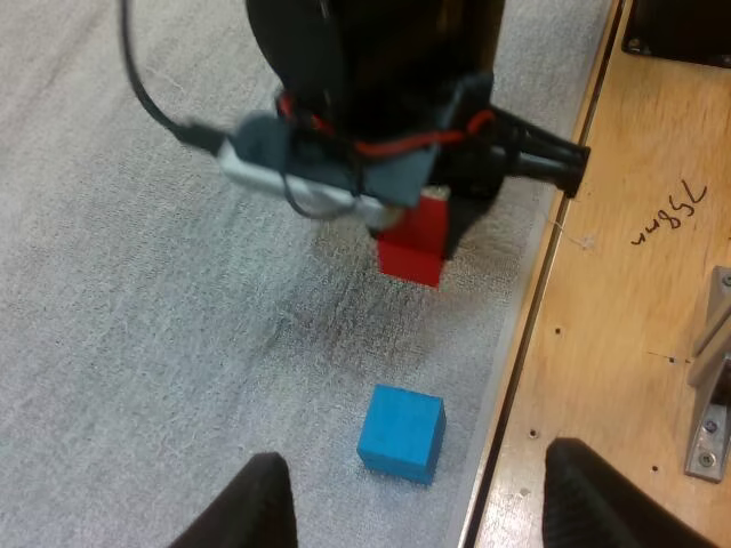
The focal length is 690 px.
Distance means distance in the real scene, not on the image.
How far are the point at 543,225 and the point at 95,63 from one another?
0.412 metres

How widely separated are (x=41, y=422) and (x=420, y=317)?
10.04 inches

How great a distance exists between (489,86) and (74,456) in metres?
0.337

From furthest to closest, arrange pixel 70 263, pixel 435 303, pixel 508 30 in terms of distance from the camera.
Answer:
pixel 508 30, pixel 70 263, pixel 435 303

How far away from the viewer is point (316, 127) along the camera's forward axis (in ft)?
0.954

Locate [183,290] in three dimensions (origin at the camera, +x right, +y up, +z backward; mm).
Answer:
(-138, -3, -489)

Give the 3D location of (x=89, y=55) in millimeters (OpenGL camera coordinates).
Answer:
(-255, 203, -616)

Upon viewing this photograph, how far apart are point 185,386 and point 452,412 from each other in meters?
0.174

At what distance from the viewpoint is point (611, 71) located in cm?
53.7

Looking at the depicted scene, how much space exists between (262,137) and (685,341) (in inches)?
11.36

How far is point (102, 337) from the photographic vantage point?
0.479 m

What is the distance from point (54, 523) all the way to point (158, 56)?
387mm

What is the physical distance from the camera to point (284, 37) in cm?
26.5

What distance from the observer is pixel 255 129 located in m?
0.293

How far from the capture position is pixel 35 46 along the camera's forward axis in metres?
0.631

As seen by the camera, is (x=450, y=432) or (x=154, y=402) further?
(x=154, y=402)

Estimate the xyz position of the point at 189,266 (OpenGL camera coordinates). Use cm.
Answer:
(-13.6, 1.4, -49.8)

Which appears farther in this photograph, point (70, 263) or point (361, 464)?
point (70, 263)

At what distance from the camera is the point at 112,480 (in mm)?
431

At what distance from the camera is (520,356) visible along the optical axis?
1.430 ft

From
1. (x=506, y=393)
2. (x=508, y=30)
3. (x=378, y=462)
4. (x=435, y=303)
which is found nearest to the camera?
(x=378, y=462)

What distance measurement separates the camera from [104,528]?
0.417 metres

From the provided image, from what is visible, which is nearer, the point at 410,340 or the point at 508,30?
the point at 410,340
